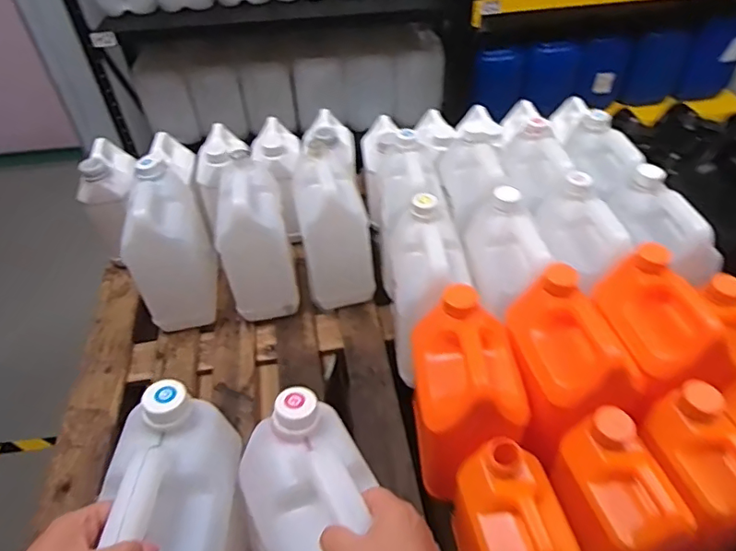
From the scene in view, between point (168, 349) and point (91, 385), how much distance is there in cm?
15.0

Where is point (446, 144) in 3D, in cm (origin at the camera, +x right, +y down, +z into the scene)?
(16.5, -27.5, 111.9)

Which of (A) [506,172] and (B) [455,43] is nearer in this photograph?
(A) [506,172]

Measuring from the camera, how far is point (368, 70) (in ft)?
8.234

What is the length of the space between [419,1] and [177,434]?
2.328 metres

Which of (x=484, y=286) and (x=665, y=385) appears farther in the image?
(x=484, y=286)

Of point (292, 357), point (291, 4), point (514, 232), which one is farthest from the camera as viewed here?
point (291, 4)

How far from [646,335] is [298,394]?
1.586 ft

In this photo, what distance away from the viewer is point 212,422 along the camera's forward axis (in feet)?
1.690

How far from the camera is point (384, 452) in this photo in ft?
2.892

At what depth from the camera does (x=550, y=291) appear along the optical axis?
28.63 inches

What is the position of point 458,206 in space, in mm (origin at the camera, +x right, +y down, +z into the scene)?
(172, -130, 1012)

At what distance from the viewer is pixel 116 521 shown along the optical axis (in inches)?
15.85

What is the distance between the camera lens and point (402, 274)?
87.3cm

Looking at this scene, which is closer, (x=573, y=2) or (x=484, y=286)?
(x=484, y=286)

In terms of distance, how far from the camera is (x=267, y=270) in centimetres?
101.1

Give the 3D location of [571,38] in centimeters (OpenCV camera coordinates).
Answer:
(92.2, -107.7, 242.3)

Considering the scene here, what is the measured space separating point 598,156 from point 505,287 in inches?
16.16

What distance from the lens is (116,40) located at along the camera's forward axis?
2151mm

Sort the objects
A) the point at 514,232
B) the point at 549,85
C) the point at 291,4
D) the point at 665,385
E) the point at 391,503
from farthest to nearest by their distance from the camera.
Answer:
1. the point at 549,85
2. the point at 291,4
3. the point at 514,232
4. the point at 665,385
5. the point at 391,503

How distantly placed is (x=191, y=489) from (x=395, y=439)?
0.456 m

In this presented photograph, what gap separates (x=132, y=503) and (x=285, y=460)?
0.426ft

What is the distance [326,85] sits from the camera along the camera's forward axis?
251.5 centimetres
